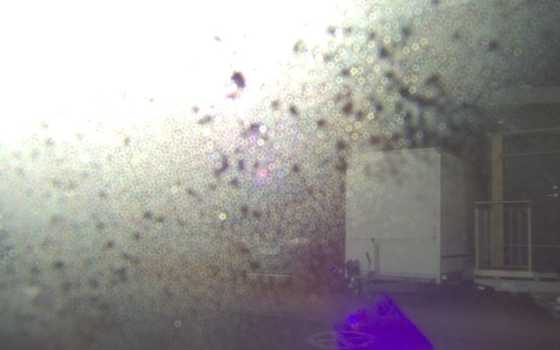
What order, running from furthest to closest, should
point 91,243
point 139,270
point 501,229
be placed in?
1. point 139,270
2. point 91,243
3. point 501,229

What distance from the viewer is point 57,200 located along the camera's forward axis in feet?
46.3

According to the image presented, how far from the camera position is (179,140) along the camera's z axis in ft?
74.6

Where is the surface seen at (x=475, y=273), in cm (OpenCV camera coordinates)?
(310, 151, 823)

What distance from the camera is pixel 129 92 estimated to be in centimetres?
1663

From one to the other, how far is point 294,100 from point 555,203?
31.8ft

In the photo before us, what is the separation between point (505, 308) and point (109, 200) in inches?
372

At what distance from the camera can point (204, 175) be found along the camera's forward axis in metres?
27.8

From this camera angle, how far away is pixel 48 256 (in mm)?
12516

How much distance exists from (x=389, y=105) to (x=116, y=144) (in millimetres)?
13626

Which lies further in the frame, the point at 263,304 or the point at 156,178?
the point at 156,178

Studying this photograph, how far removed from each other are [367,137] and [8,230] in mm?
12378

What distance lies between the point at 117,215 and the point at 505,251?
9340 millimetres

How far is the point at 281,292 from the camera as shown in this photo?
32.8ft

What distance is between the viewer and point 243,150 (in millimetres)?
23975

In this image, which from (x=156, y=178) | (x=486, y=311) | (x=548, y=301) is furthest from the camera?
(x=156, y=178)

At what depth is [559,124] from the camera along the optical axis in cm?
767

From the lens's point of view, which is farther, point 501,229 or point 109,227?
point 109,227

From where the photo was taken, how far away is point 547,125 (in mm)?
7779

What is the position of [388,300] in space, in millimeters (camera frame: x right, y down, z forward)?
(1875, 2071, 8971)

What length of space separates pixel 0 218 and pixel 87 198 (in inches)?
150

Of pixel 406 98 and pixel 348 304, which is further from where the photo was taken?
pixel 406 98

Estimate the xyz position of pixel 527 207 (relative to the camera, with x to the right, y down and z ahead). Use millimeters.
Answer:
(3740, 466, 7871)
